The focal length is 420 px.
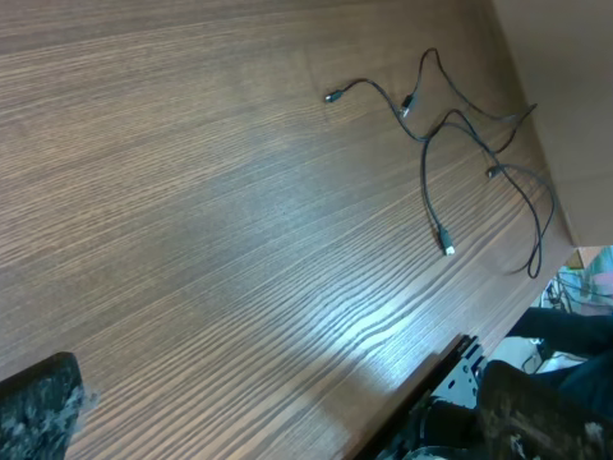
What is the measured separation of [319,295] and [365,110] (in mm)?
249

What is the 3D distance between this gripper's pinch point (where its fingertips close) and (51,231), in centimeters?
30.4

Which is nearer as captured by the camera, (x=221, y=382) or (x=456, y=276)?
(x=221, y=382)

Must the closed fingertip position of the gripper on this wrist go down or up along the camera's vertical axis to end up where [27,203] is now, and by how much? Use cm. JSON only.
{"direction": "up", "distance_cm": 5.5}

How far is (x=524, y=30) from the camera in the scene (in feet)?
2.470

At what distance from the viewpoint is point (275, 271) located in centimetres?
43.8

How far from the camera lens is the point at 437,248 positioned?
1.949 feet

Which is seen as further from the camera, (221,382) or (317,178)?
(317,178)

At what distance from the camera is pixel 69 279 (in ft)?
1.067

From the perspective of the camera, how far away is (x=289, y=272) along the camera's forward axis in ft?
1.471

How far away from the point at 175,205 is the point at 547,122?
2.366 ft

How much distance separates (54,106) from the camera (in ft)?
1.090

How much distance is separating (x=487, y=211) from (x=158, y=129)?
0.524 meters

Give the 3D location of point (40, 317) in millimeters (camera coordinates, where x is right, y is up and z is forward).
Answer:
(-208, -68, 311)

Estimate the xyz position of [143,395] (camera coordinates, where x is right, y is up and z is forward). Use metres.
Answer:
(-0.141, -0.143, 0.349)

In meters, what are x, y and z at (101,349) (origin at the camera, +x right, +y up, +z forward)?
(-0.170, -0.099, 0.334)

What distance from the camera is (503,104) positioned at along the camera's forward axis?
74.2 cm

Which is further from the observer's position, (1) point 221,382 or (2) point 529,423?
(1) point 221,382

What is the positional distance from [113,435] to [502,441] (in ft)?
1.117

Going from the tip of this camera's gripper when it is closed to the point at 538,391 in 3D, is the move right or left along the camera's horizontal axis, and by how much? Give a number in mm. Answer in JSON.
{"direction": "right", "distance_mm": 49}

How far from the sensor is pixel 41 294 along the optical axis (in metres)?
0.313

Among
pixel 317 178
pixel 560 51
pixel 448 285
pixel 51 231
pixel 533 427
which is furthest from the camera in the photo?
pixel 560 51

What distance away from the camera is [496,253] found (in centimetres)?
67.8

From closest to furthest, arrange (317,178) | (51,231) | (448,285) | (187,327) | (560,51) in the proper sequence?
1. (51,231)
2. (187,327)
3. (317,178)
4. (448,285)
5. (560,51)

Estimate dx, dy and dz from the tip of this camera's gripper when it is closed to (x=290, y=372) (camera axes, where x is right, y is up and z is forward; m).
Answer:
(-0.011, -0.116, 0.341)

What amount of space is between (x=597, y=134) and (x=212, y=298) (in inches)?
28.55

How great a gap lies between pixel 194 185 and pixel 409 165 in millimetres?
313
